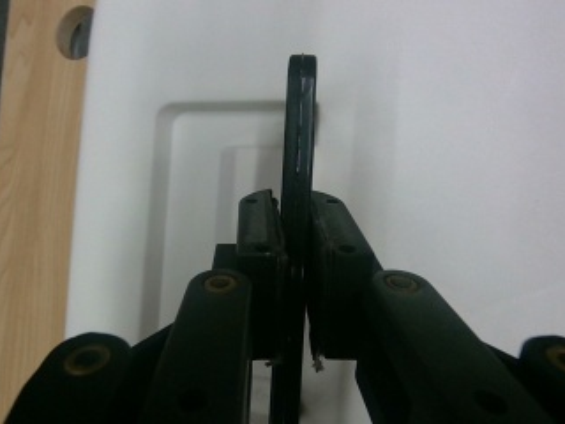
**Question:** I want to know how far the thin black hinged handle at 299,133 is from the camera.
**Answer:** 92 mm.

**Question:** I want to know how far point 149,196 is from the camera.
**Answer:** 151 mm.

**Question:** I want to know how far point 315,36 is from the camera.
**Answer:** 145 mm.

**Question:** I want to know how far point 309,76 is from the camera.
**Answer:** 91 mm.

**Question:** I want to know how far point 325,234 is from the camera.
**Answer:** 84 mm.

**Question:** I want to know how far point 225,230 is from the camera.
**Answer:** 145 mm.

